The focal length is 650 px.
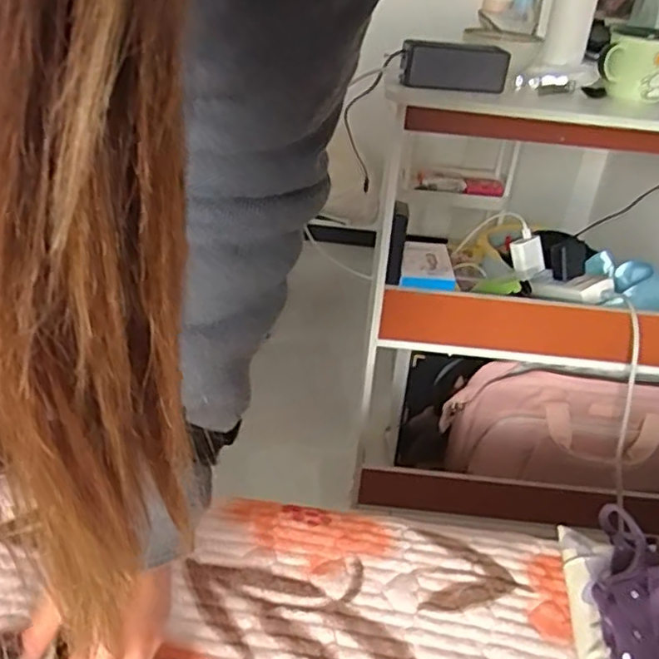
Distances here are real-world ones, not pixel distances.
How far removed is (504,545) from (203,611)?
291 mm

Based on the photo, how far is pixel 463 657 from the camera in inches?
20.81

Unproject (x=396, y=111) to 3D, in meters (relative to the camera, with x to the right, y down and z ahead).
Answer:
(0.083, -0.270, 0.805)

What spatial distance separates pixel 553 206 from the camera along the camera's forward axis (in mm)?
1796

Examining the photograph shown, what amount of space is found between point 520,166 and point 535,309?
3.017 ft

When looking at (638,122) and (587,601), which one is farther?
(638,122)

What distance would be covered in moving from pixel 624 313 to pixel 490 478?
355 mm

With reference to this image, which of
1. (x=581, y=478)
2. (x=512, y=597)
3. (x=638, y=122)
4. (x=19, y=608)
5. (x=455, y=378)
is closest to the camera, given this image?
(x=19, y=608)

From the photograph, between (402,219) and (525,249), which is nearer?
(402,219)

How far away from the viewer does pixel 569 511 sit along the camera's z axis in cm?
103.9

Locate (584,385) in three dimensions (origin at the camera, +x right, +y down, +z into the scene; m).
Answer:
(0.400, 0.088, 1.022)

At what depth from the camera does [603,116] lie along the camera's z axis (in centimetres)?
80.5

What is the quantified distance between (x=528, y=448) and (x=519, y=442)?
0.69 inches

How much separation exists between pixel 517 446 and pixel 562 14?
0.682 metres

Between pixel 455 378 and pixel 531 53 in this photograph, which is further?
pixel 455 378

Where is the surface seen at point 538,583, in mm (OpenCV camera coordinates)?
(191, 232, 595)

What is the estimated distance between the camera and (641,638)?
495mm

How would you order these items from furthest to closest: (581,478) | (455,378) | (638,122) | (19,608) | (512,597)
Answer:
(455,378) > (581,478) > (638,122) > (512,597) > (19,608)

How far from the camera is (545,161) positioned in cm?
175.6

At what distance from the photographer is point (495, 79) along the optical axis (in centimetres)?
79.5

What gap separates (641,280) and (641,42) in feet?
1.198

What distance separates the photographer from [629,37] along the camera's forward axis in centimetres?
77.8

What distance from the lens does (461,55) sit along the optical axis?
782mm
